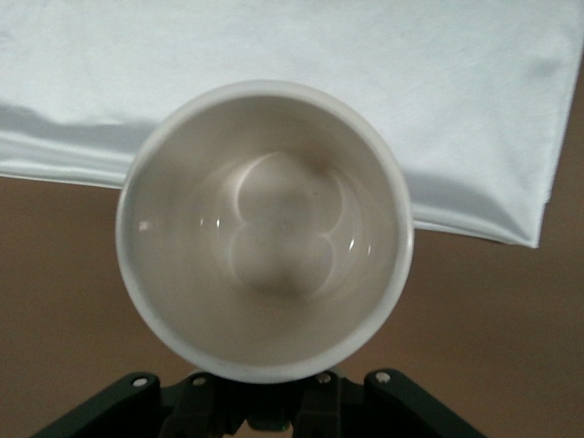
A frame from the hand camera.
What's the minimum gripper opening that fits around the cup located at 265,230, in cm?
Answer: I'd put it at 9.9 cm.
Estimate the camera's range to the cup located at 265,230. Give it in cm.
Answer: 18.5 cm, roughly.
